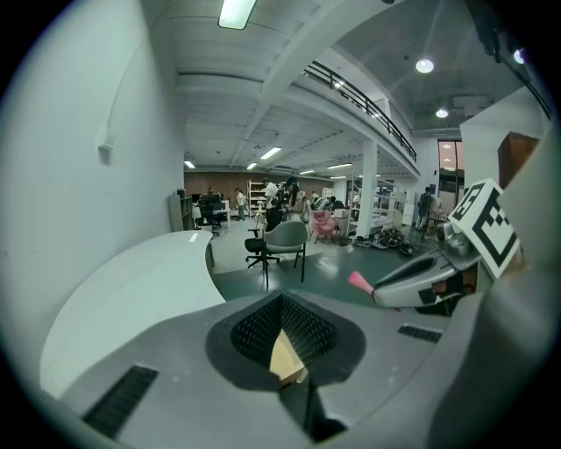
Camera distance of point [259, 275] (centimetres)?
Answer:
Point [259, 275] sits about 167.1 cm away.
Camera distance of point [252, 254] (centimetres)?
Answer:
Point [252, 254] sits about 275.8 cm away.
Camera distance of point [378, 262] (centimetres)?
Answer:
Point [378, 262] sits about 195.5 cm away.
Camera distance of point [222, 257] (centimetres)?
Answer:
Point [222, 257] sits about 253.0 cm away.
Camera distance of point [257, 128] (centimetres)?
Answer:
Point [257, 128] sits about 269.6 cm away.
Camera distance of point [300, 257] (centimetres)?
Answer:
Point [300, 257] sits about 221.7 cm away.
